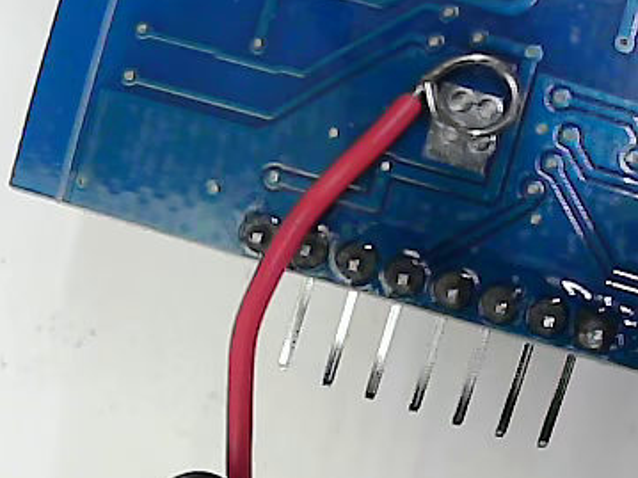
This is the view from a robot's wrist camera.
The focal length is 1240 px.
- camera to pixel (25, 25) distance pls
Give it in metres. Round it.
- roughly 0.22 m
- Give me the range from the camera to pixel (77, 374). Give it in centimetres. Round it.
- roughly 22 cm
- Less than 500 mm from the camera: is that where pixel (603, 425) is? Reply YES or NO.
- YES
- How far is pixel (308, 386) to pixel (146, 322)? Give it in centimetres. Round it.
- roughly 3 cm
